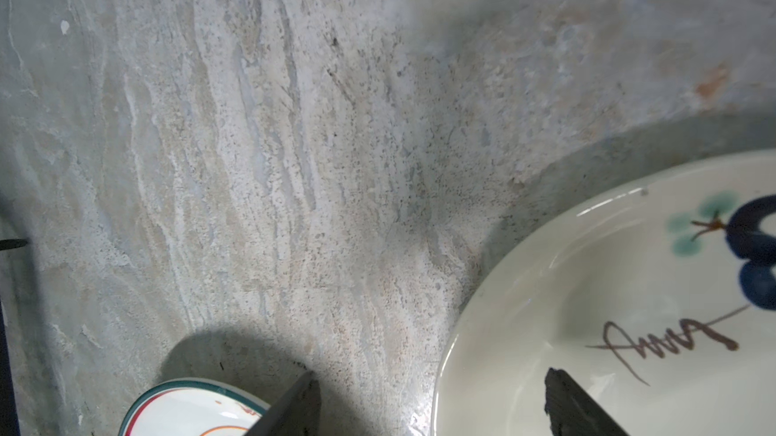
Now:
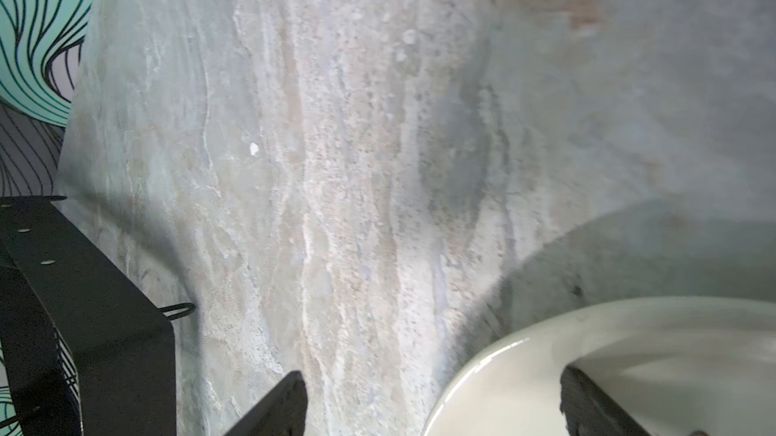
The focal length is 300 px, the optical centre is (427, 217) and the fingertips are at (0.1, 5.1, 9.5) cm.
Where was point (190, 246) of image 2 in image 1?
[10, 171]
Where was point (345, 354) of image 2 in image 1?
[182, 202]
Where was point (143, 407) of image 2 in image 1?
out of view
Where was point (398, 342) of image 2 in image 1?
[223, 162]
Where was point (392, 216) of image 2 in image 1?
[198, 40]
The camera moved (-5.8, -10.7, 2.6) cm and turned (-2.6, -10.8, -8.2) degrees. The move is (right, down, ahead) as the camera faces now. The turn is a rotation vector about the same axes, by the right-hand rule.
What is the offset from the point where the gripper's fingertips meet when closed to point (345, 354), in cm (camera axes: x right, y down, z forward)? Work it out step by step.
In image 1: (182, 202)
Lens distortion: small
Corrected for the turn = (182, 202) rotated by (2.6, 10.8, 8.2) degrees = (268, 164)
Parallax in y = 164 − 354 = -190 px
Pixels from centre = 164 − 217 = -53 px
Depth = (focal length × move down − pixels from centre × move ahead) / parallax = (300 × (-10.7) − (-53) × 2.6) / (-190) = (-3210 − (-137.8)) / (-190) = -3072.2 / (-190) = 16.2 cm
Right of the camera ≈ -4.4 cm
Down from the camera ≈ 6.9 cm
From the fingertips = (right, down, depth) − fingertips = (-4.4, 6.9, 16.2) − (0.1, 5.1, 9.5) = (-4.5, 1.8, 6.7) cm
Between the fingers? no
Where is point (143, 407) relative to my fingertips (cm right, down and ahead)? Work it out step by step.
In image 1: out of view, so can't triangulate
Depth ≈ 22.5 cm
Right of the camera ≈ -21.4 cm
Down from the camera ≈ 13.3 cm
From the fingertips = (right, down, depth) − fingertips = (-21.4, 13.3, 22.5) − (0.1, 5.1, 9.5) = (-21.5, 8.2, 13.0) cm
Between the fingers? no
